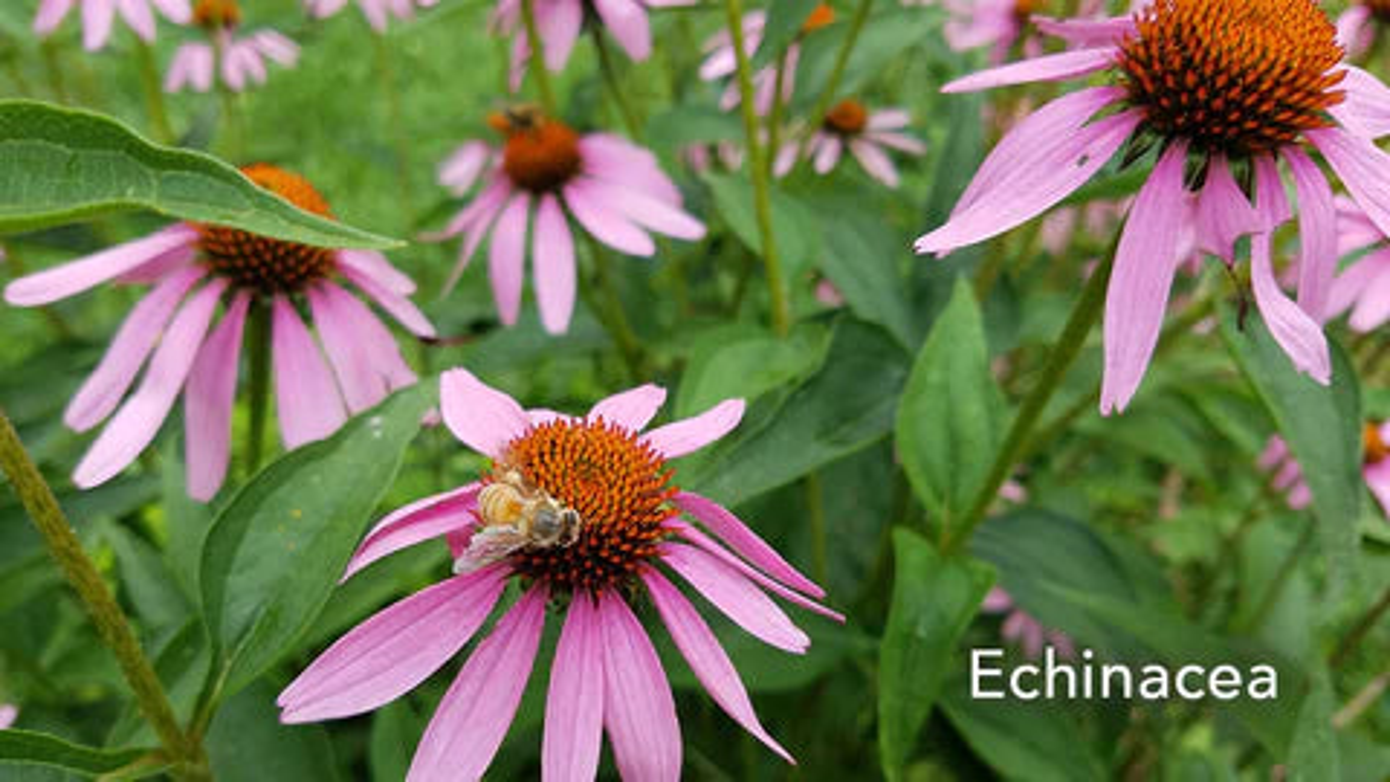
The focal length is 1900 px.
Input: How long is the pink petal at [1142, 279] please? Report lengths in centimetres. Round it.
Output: 4
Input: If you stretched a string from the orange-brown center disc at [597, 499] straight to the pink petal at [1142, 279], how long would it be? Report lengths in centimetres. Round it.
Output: 9
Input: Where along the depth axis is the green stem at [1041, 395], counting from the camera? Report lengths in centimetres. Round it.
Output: 33
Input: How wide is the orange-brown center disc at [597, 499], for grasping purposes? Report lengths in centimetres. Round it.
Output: 3
